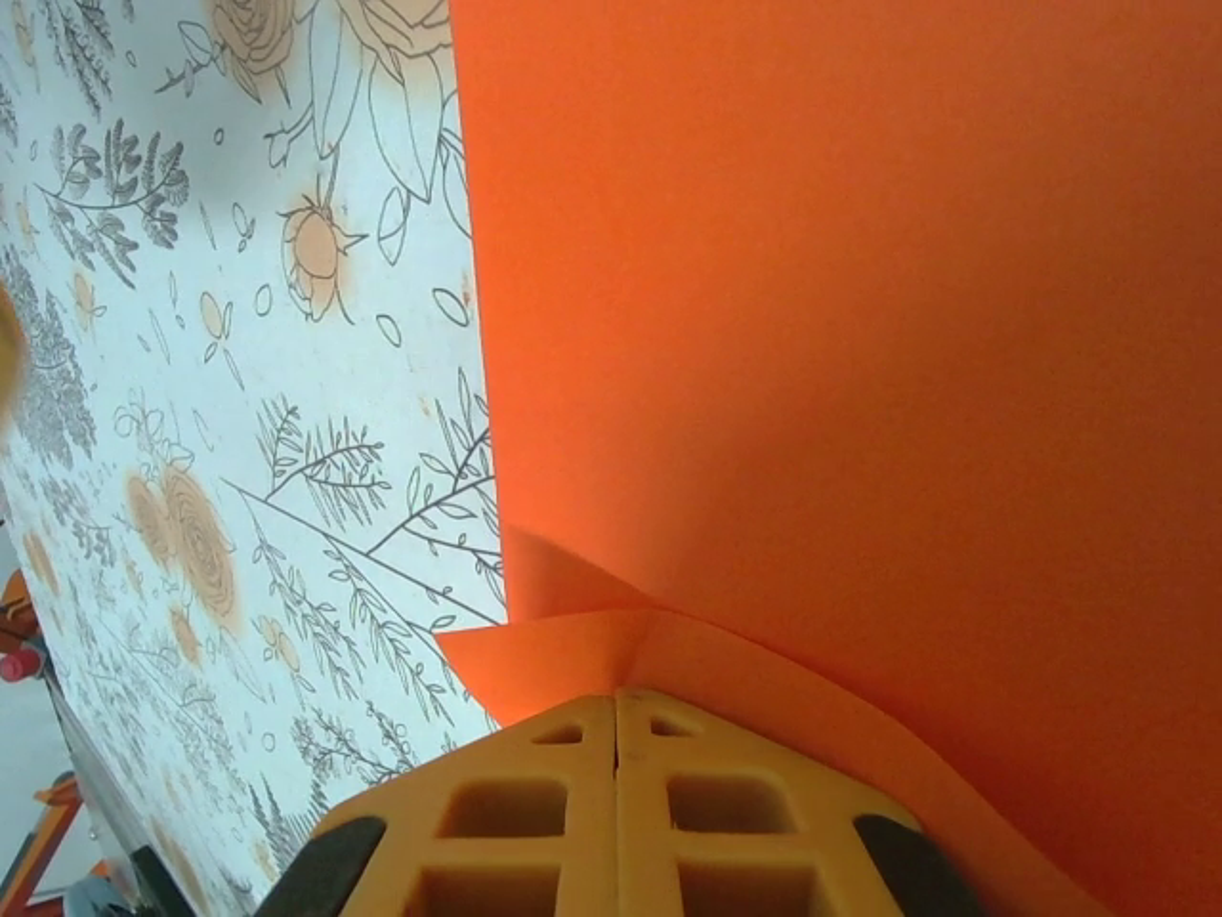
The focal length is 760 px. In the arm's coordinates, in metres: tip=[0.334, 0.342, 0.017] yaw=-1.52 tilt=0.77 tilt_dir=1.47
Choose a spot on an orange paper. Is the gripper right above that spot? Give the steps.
Orange paper: at (860, 287)
Where the gripper would land: (624, 726)
Error right in the picture ~ 0.025 m
Error up in the picture ~ 0.057 m
Picture right, in the arm's axes = (cos(yaw), sin(yaw)) = (cos(-1.52), sin(-1.52)) = (0.051, -0.999)
Picture up, in the arm's axes = (-sin(yaw), cos(yaw)) = (0.999, 0.051)
Move = error right * picture right + error up * picture up = 0.025 * (0.051, -0.999) + 0.057 * (0.999, 0.051) = (0.058, -0.022) m
Target = tip + move = (0.334, 0.342) + (0.058, -0.022) = (0.392, 0.320) m
Distance to move = sqrt(0.058**2 + (-0.022)**2) = 0.062 m
Lined up (within 0.02 m)? 0.062 >= 0.02, so no
